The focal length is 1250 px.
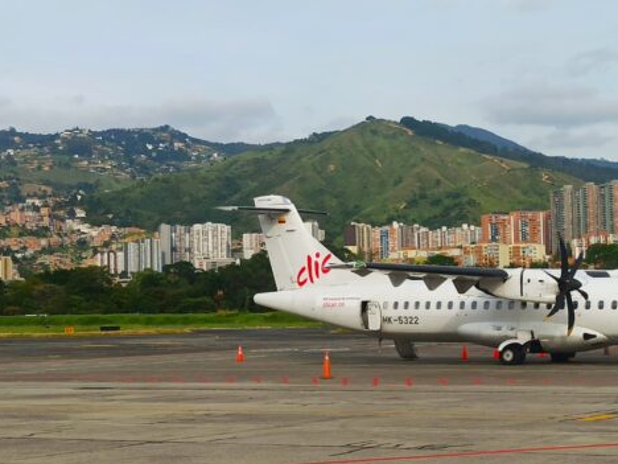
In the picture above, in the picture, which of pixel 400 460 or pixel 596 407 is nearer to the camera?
pixel 400 460

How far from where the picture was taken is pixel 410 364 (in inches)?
1562

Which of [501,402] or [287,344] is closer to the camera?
[501,402]

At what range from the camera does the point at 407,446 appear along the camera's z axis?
17040mm

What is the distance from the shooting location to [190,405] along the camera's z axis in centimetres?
2449

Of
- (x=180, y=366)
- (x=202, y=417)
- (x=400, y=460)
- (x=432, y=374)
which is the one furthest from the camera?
(x=180, y=366)

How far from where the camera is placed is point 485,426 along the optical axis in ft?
63.5

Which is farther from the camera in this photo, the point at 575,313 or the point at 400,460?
the point at 575,313

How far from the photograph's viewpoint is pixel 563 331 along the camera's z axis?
124ft

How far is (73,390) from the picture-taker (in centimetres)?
2935

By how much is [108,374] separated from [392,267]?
8.93 metres

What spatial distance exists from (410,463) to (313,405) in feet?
28.8

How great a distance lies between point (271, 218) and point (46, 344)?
22.3 m

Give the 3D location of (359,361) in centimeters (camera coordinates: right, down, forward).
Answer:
(167, 427, 4151)

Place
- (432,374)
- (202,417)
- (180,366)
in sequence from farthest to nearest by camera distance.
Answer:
(180,366) > (432,374) > (202,417)

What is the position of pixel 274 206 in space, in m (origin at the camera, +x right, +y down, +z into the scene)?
(-1.26, -0.90, 45.06)

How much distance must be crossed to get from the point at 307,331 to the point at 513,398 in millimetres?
53724

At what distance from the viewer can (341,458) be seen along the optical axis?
15.9 meters

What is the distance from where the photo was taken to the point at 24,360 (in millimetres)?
46283

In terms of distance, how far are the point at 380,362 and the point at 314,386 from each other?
433 inches

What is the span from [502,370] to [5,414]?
16542 mm

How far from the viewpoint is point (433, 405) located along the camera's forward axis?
77.0 ft

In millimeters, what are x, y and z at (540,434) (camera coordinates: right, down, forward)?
(3314, 2894, 18155)
